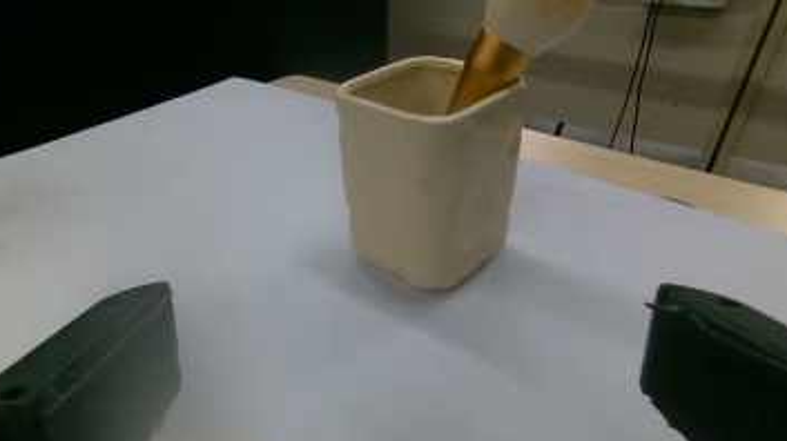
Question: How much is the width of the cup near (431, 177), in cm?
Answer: 9.5 centimeters wide.

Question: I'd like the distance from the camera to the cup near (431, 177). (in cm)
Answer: Roughly 23.1 centimeters from the viewpoint.

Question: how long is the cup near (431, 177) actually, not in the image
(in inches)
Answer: close to 5.3 inches

